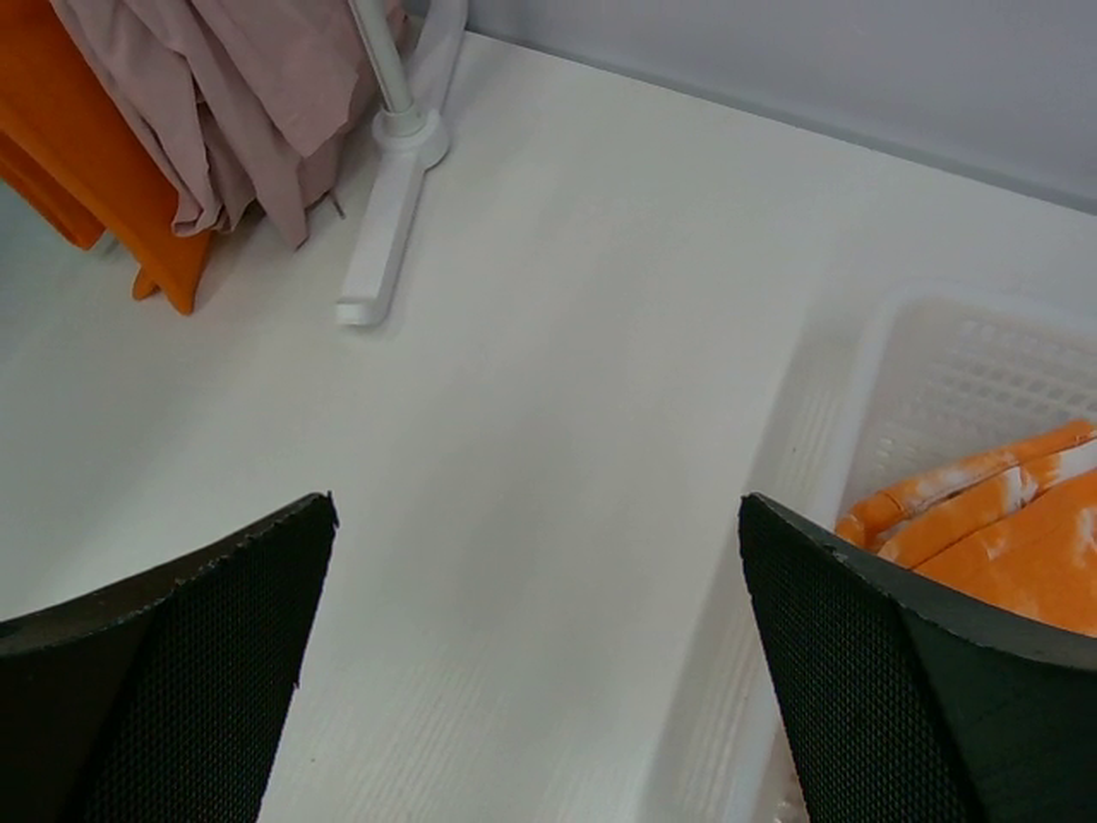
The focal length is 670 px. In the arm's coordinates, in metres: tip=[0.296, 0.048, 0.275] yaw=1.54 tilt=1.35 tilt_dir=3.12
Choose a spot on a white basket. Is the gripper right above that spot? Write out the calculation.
White basket: pixel (962, 372)
Spot straight below the gripper: (554, 662)
Gap right in the picture: about 0.235 m
Gap up in the picture: about 0.146 m
Picture right, in the arm's axes = (cos(yaw), sin(yaw)) = (cos(1.54), sin(1.54)) = (0.031, 1.000)
Picture up, in the arm's axes = (-sin(yaw), cos(yaw)) = (-1.000, 0.031)
Move = gap right * picture right + gap up * picture up = 0.235 * (0.031, 1.000) + 0.146 * (-1.000, 0.031) = (-0.139, 0.240) m
Goal = tip + move = (0.296, 0.048) + (-0.139, 0.240) = (0.157, 0.288) m
Length of the move = sqrt((-0.139)^2 + 0.240^2) = 0.277 m
Lined up (within 0.02 m)? 0.277 >= 0.02, so no
